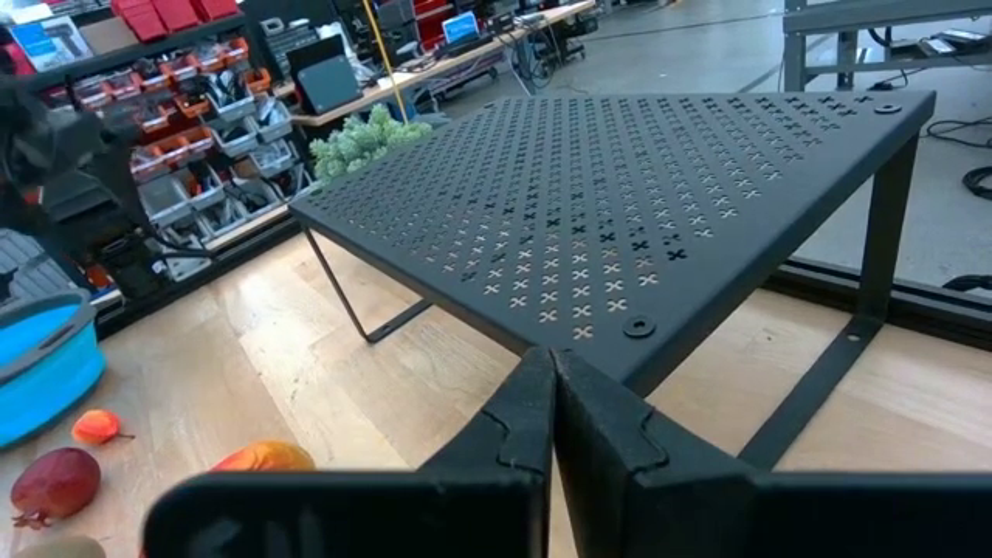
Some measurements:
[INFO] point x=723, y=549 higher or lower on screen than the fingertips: Lower.
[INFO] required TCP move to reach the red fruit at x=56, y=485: 32.3 cm left, then 20.1 cm down, then 17.9 cm forward.
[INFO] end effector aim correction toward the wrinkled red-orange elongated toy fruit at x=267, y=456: 14.5 cm left, then 13.9 cm down.
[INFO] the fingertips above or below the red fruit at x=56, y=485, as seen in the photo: Above.
